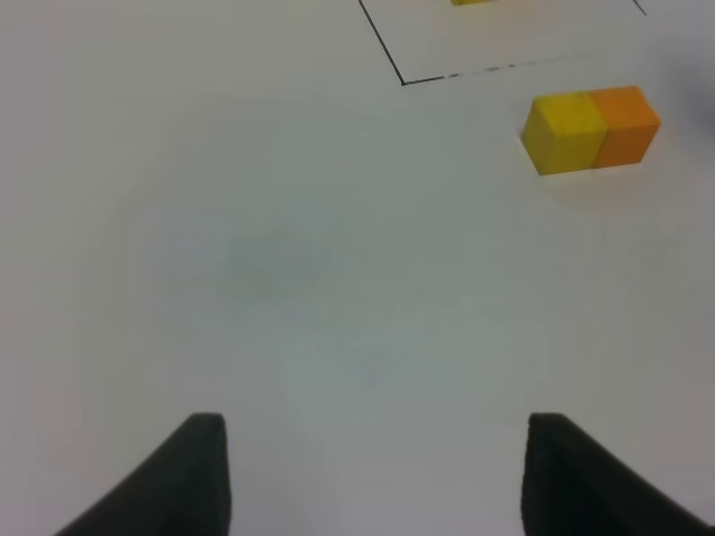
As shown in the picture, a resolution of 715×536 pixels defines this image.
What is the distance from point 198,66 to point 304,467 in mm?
341

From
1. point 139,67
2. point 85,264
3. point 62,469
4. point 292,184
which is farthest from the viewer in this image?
point 139,67

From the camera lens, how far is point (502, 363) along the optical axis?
1.246 feet

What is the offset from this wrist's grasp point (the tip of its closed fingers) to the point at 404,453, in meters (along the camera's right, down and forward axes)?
(0.017, 0.062, 0.220)

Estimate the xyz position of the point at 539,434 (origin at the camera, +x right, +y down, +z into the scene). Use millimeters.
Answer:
(29, 27, 113)

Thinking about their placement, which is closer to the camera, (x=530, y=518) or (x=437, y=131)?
(x=530, y=518)

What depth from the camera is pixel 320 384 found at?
367 millimetres

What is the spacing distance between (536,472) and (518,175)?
0.379 metres

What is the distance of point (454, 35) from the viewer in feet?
1.864

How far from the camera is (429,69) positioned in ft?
1.775

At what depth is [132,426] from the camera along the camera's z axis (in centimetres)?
34.8

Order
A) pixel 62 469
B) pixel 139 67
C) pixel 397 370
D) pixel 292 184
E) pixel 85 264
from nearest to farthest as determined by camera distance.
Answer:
1. pixel 62 469
2. pixel 397 370
3. pixel 85 264
4. pixel 292 184
5. pixel 139 67

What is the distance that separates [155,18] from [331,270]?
1.000ft

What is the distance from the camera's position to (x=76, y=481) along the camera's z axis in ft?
1.078

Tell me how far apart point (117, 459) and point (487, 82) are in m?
0.380

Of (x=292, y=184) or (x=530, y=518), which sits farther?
(x=292, y=184)

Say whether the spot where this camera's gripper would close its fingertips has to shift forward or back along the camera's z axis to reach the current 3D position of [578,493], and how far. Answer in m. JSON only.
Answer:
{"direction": "back", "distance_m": 0.027}

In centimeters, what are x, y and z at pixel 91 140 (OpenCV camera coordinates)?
(-19.2, -9.3, 48.2)

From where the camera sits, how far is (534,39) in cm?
56.6

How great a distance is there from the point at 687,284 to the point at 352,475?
0.785ft

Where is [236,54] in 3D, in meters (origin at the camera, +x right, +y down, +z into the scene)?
(-0.102, -0.175, 0.546)

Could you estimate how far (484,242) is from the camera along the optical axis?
43.4 centimetres

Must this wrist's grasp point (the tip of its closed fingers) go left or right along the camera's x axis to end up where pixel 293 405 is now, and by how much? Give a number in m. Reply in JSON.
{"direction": "left", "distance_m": 0.041}

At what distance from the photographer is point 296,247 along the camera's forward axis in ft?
1.401

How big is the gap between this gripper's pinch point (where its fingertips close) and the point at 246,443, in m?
0.235

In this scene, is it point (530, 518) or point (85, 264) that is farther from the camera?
point (85, 264)

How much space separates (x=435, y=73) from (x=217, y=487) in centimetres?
47.4
